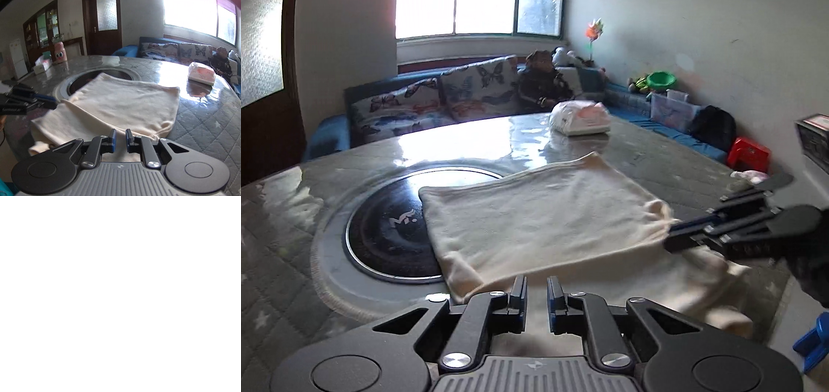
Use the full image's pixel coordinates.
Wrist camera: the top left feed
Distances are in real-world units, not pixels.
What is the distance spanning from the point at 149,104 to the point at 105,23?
263.3 cm

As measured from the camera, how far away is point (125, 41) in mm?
1923

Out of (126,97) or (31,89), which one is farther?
(126,97)

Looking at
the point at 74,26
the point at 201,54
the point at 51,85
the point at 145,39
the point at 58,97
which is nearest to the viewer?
the point at 58,97

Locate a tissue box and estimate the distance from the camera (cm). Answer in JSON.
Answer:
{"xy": [43, 66], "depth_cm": 55.1}

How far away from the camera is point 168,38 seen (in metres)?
1.82

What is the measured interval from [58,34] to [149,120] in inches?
120.33

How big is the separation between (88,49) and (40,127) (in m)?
2.58

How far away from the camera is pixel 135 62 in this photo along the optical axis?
0.55 meters

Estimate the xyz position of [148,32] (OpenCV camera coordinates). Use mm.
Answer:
(497, -1296, 1683)

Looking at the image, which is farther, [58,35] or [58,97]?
[58,35]

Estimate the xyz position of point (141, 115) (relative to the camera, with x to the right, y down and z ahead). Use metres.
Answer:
(0.043, 0.024, 0.230)

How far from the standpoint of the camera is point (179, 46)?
144.8 centimetres

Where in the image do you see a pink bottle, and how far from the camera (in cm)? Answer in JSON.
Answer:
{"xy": [60, 52], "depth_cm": 63.8}

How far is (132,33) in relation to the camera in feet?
5.85

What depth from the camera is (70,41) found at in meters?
1.92

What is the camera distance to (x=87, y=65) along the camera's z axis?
55.2cm

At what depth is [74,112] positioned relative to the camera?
0.737 ft

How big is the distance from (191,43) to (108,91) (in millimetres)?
1819
